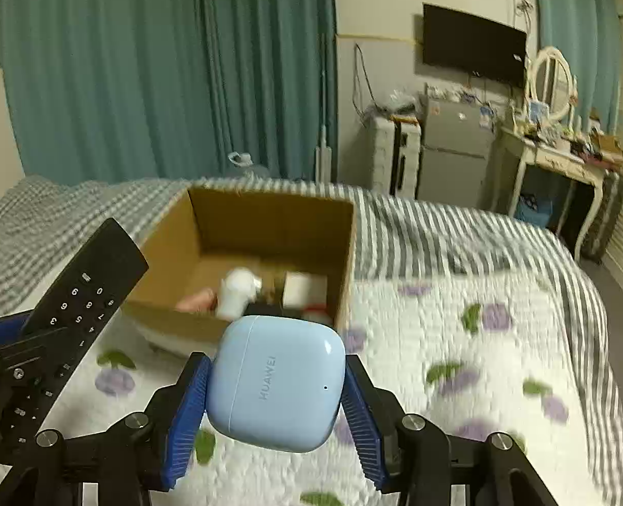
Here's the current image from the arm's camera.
The photo places the surface at (497, 123) at a depth of 68 inches.
The photo places the surface at (187, 323) at a depth of 10 inches.
The photo places the surface at (140, 25) at a depth of 45 inches.
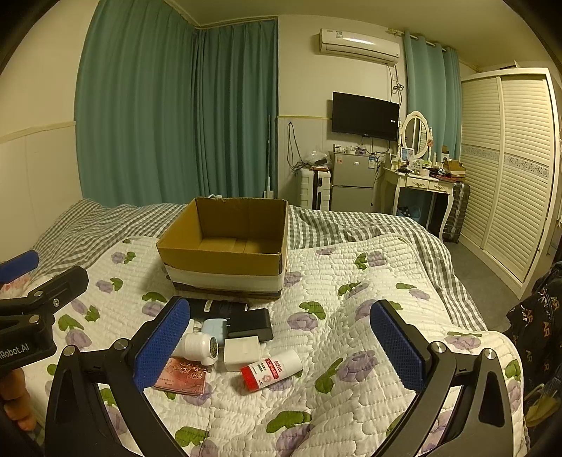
The photo places the surface at (294, 178) at a depth of 89 inches.
The photo places the surface at (236, 335) at a depth of 12 inches.
The photo places the surface at (342, 372) at a depth of 7 inches.
